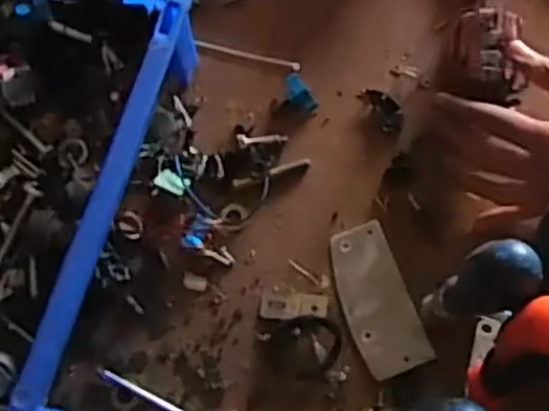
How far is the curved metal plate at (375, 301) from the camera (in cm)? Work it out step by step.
Edges: (343, 230), (405, 374)
Physical span ~ 10.5 cm
Span in the image = sqrt((405 - 343)**2 + (374 - 230)**2) = 157 px
Focal length ~ 760 px
Distance = focal length * physical span / span in the image = 760 * 10.5 / 157 = 50.8 cm
